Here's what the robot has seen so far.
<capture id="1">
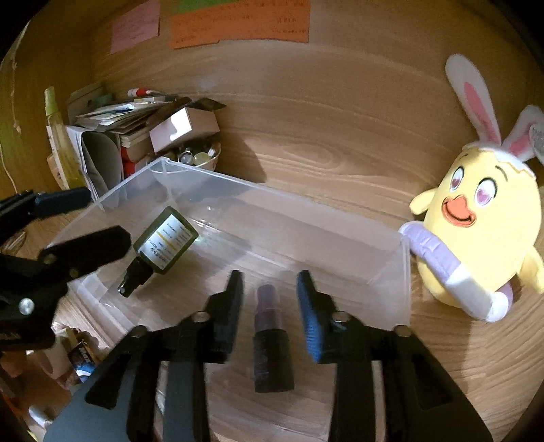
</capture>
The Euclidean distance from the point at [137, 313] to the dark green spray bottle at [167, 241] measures 8 cm.
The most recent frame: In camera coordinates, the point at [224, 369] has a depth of 13 cm.
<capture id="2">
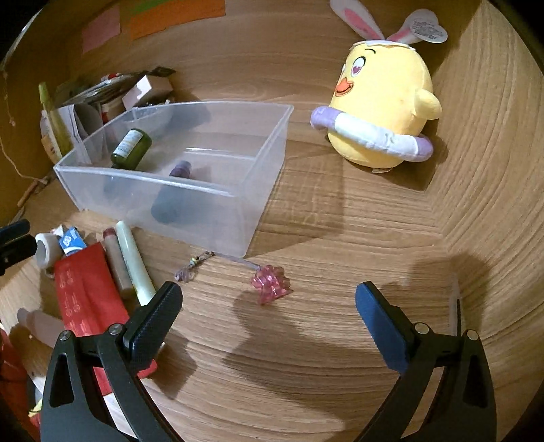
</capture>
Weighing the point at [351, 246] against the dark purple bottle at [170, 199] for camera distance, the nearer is the dark purple bottle at [170, 199].
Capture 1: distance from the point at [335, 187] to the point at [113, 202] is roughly 27 cm
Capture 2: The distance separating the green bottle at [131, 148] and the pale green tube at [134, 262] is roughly 16 cm.
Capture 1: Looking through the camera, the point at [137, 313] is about 15 cm away.
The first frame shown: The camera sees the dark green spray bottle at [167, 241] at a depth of 17 cm.
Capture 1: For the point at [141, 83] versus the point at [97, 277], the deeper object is the point at [141, 83].
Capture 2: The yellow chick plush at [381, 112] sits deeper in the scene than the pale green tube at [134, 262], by 2 cm.
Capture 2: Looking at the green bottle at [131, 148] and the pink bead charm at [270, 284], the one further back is the green bottle.
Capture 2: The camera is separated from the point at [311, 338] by 12 cm.
